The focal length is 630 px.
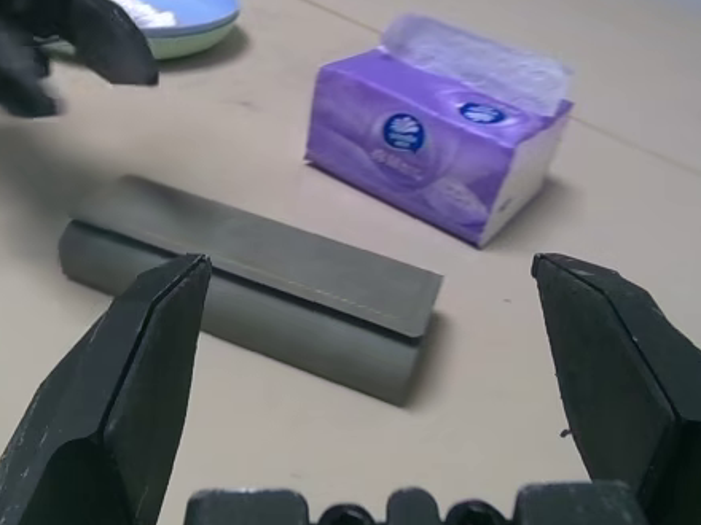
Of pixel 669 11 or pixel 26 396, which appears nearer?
pixel 26 396

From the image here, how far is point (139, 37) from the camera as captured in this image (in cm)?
23.3

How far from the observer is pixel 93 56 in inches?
9.60

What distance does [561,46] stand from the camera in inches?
27.28

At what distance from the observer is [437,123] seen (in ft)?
1.03

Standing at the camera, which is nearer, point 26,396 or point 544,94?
point 26,396

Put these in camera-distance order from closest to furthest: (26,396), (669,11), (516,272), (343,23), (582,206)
1. (26,396)
2. (516,272)
3. (582,206)
4. (343,23)
5. (669,11)

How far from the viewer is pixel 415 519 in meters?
0.06

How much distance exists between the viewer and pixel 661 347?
93 mm

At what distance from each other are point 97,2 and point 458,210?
7.71 inches

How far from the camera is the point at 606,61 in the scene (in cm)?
67.7

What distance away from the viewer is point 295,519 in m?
0.06

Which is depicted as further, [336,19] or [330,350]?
[336,19]

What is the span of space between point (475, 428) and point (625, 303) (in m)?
0.15

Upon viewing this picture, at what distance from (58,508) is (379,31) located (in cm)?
62.5

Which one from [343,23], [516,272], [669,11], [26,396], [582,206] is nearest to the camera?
[26,396]

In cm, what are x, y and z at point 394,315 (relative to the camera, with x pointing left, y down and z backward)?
(-1.6, 2.0, -23.7)

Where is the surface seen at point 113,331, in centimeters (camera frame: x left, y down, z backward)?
(3.5, 1.0, -9.3)

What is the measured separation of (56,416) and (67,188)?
26.8cm

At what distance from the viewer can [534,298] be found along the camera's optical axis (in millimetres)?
309

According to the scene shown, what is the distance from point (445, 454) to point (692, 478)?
0.485ft

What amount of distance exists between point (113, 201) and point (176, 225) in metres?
0.03

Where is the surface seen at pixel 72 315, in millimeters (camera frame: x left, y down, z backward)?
(111, 22, -245)
